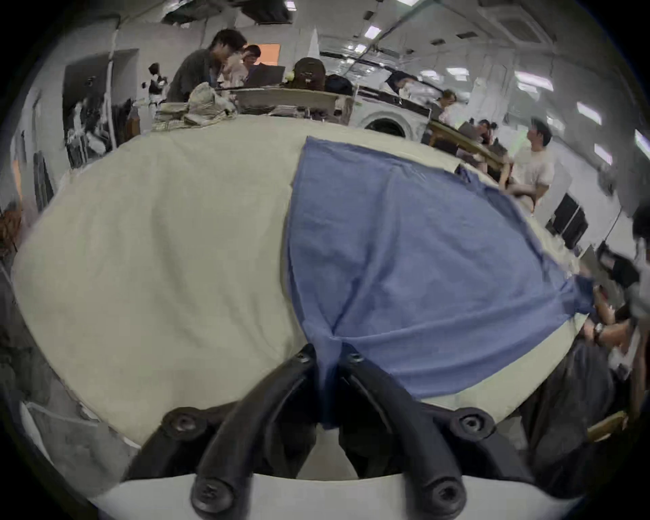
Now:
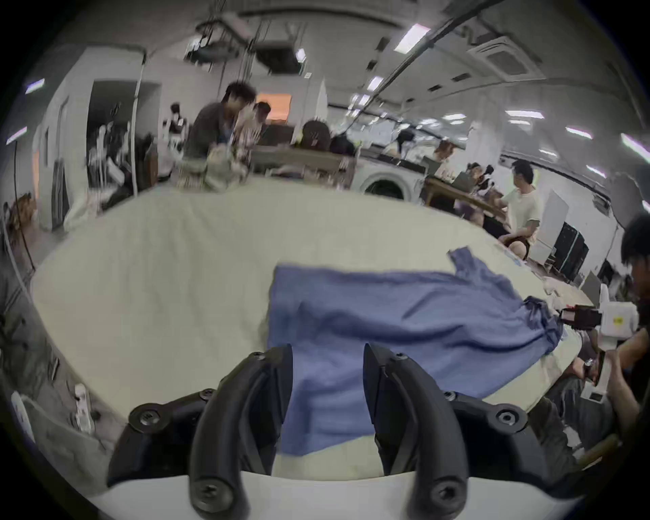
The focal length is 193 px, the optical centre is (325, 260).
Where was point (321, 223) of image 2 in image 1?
hidden
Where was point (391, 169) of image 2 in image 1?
[392, 108]
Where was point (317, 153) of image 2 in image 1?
[310, 91]
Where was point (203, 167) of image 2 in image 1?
[185, 106]
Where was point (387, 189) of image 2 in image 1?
[387, 130]
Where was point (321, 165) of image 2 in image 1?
[315, 104]
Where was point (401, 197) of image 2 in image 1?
[403, 137]
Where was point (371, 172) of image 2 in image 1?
[370, 111]
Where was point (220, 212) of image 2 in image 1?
[202, 139]
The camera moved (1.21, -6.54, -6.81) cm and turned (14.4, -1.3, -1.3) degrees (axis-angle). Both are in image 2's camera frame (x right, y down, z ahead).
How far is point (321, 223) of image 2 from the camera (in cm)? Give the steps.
Match in image 1: hidden, so can't triangulate
Depth ≈ 51.8 cm
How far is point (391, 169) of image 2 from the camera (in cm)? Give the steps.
Match in image 1: (392, 108)
Lens distortion: too large to triangulate
Depth ≈ 131.4 cm
